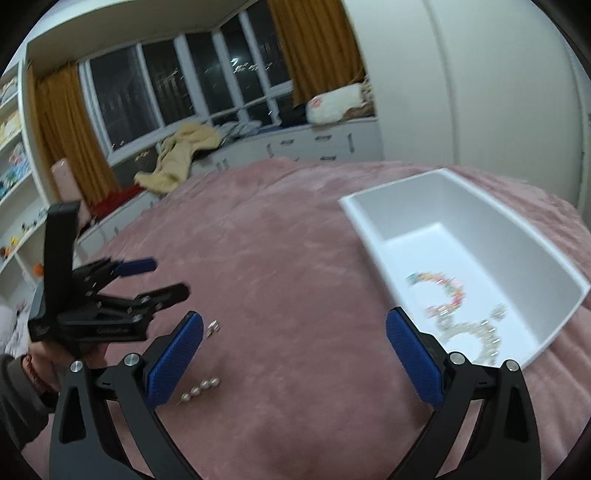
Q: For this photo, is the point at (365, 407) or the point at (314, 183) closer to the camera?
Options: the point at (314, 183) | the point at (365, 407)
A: the point at (365, 407)
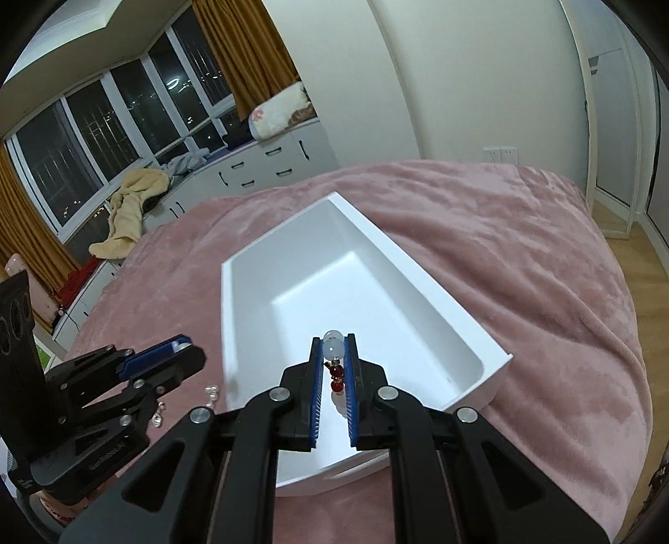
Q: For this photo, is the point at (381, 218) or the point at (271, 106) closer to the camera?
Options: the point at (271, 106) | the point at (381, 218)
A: the point at (381, 218)
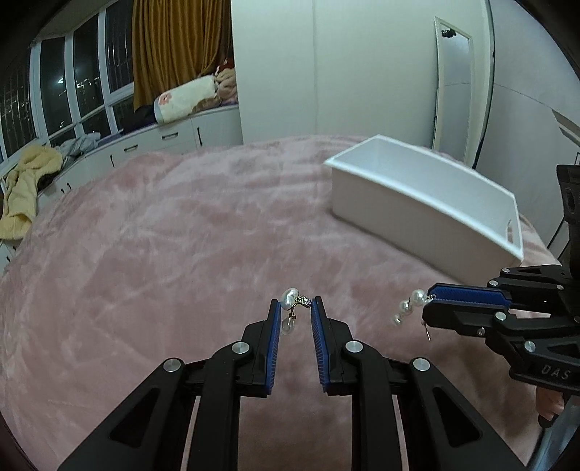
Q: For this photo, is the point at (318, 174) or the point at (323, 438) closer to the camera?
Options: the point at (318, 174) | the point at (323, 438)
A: the point at (323, 438)
